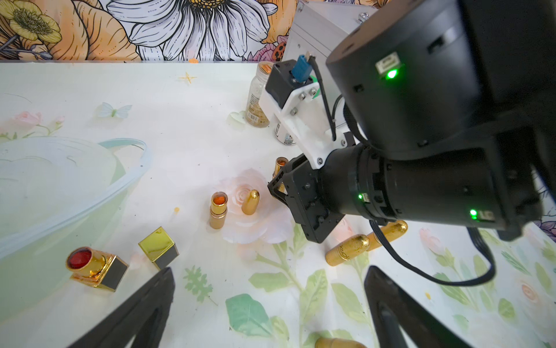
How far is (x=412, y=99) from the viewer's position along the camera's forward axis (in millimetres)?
79

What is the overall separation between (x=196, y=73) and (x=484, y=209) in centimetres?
46.2

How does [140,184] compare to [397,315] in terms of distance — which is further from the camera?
[140,184]

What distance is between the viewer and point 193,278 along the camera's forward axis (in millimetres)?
209

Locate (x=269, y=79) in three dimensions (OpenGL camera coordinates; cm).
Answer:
(-0.2, 7.5, -17.6)

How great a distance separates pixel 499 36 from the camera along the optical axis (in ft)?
0.214

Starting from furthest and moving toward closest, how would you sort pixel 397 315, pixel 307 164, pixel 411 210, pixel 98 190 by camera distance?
pixel 98 190
pixel 307 164
pixel 411 210
pixel 397 315

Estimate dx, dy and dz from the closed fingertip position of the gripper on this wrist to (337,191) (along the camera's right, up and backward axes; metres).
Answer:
(0.053, 0.032, -0.063)

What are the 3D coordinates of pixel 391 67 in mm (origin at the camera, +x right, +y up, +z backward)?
(45, 36, -74)

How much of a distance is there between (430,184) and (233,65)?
0.469 metres

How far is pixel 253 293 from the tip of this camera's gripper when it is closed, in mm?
145

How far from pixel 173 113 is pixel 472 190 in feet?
1.216

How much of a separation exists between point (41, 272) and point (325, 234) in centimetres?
26.6

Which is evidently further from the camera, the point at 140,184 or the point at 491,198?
the point at 140,184

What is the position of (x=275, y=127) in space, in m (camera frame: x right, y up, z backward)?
(0.006, 0.074, -0.379)

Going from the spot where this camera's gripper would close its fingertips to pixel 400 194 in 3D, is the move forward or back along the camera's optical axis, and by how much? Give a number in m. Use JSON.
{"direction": "forward", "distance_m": 0.024}

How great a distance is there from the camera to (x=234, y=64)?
1.544ft

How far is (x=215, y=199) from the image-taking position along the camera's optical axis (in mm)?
206

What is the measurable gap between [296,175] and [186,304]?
16.4cm

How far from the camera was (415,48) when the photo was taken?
0.228 ft

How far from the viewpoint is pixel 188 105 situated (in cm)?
35.4

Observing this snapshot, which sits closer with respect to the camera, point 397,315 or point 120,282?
point 397,315

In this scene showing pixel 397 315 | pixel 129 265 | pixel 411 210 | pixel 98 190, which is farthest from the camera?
pixel 98 190

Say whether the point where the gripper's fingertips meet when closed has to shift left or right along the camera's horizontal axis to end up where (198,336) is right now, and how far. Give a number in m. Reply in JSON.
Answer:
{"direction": "left", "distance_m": 0.069}

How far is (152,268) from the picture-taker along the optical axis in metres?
0.204

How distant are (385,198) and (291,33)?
34.6 cm

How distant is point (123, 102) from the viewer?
321 millimetres
